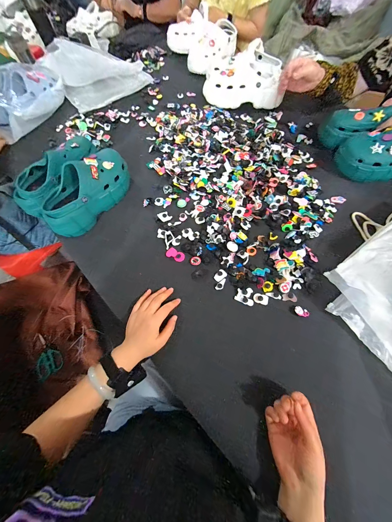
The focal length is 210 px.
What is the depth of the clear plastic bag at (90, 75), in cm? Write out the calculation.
Edge pixels: (56, 38), (106, 106)
True size ≈ 30.0 cm
Apparent size = sqrt((106 - 56)^2 + (106 - 38)^2) = 84 px
Depth = focal length * true size / apparent size = 210 * 30.0 / 84 = 75.0 cm
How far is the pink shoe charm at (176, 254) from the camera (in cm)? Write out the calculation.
Edge pixels: (166, 250), (184, 259)
True size ≈ 4.9 cm
Apparent size = sqrt((184 - 166)^2 + (259 - 250)^2) = 20 px
Depth = focal length * true size / apparent size = 210 * 4.9 / 20 = 51.5 cm
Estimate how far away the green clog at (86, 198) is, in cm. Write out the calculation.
Edge pixels: (48, 225), (120, 155)
True size ≈ 26.0 cm
Apparent size = sqrt((120 - 48)^2 + (225 - 155)^2) = 100 px
Depth = focal length * true size / apparent size = 210 * 26.0 / 100 = 54.6 cm
